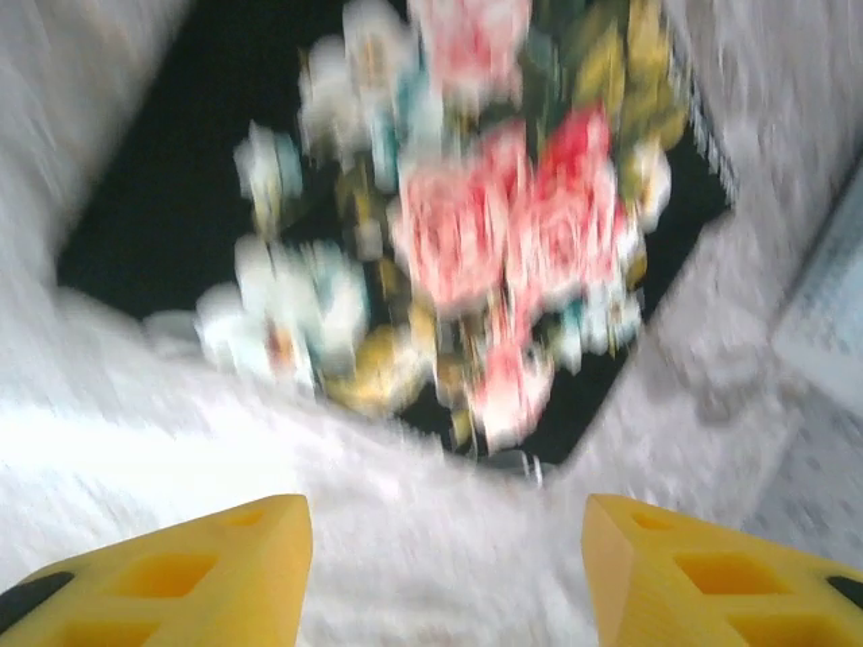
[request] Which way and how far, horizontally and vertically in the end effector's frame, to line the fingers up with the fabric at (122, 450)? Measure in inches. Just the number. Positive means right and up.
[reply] -4.7, -2.2
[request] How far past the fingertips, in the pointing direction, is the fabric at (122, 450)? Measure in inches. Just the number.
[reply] 3.4
